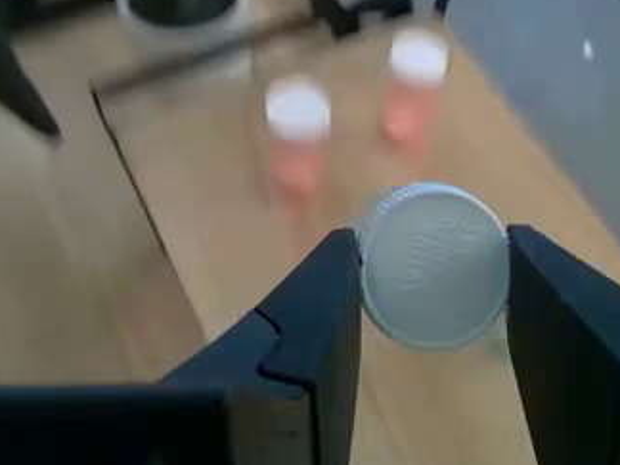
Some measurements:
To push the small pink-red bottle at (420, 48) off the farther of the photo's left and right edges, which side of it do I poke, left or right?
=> right
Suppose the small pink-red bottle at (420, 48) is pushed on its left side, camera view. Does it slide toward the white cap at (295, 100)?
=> no
